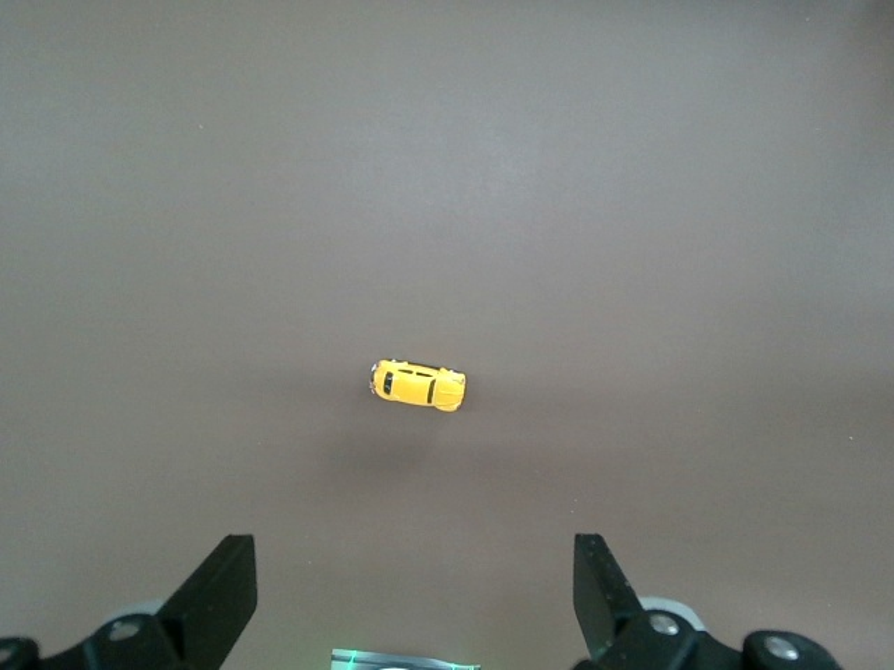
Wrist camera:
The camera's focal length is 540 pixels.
remaining fingertip advance to the yellow beetle car (centimeters) = 44.4
left or right from the fingertips to the yellow beetle car = left
